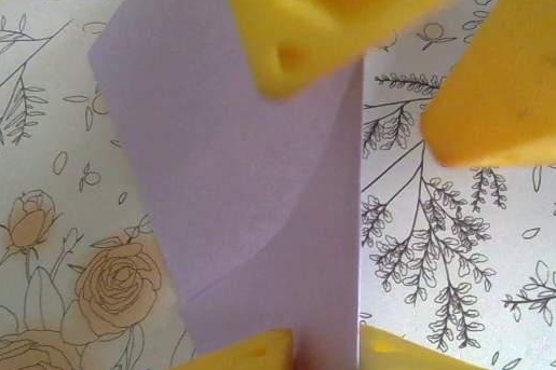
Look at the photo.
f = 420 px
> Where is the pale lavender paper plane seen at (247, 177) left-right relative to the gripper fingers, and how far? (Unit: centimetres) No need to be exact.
left: 2cm
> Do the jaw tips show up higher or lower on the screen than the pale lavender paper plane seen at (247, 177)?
lower
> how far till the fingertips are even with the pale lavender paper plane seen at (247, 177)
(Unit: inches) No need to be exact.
about 2in
